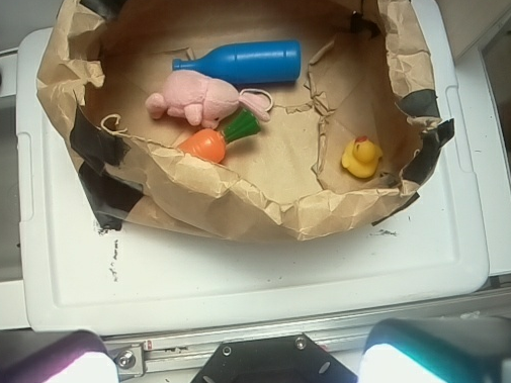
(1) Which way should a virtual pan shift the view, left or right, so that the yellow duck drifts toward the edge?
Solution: Left
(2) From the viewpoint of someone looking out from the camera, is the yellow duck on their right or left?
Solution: Right
